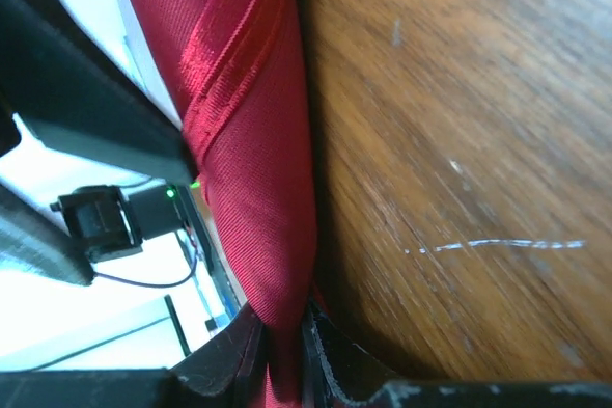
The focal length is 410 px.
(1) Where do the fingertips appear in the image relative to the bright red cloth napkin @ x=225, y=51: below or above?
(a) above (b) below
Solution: (b)
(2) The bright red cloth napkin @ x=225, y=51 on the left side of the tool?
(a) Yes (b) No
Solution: (a)
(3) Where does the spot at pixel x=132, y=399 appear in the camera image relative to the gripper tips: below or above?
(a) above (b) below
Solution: (b)
